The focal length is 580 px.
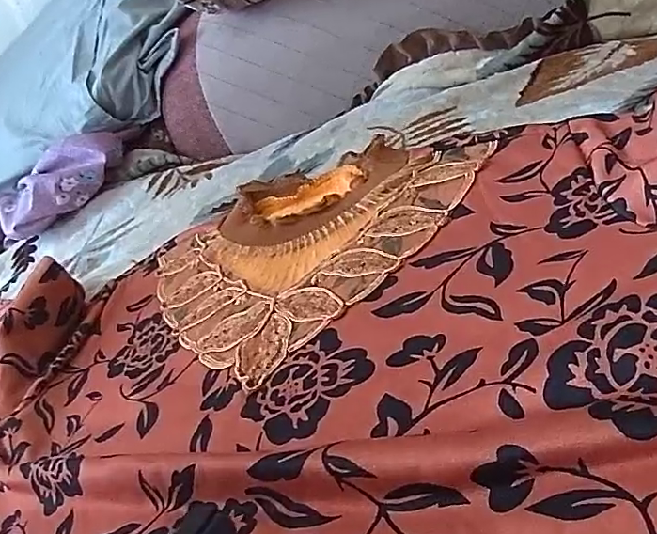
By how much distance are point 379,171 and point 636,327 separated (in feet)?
0.863

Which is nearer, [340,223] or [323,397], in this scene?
[323,397]

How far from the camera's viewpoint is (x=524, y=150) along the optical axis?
1.190 ft

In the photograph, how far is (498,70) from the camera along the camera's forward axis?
53.5cm

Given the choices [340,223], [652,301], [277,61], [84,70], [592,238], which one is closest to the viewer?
[652,301]

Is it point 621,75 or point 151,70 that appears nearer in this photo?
point 621,75

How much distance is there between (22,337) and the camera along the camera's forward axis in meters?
0.447

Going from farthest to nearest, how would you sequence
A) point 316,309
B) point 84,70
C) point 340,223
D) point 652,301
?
point 84,70 > point 340,223 > point 316,309 > point 652,301

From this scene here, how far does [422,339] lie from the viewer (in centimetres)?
27.0

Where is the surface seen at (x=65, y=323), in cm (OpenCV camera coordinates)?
(-24.0, 4.3, 48.1)

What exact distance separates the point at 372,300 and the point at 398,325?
3.2 centimetres

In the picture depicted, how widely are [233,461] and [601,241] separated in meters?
0.199

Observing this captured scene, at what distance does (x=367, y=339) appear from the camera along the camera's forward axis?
0.291 m

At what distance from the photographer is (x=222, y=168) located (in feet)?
2.227

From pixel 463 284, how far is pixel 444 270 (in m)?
0.020

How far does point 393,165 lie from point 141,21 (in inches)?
21.85

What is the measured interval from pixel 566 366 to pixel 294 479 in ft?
0.375

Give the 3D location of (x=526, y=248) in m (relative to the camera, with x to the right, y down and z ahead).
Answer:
(0.103, -0.011, 0.289)

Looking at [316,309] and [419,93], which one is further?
[419,93]

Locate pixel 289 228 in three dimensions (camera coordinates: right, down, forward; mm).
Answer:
(-29, -28, 421)

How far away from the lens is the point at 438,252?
325 mm

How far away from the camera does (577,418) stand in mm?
172

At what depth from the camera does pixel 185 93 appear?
2.385ft
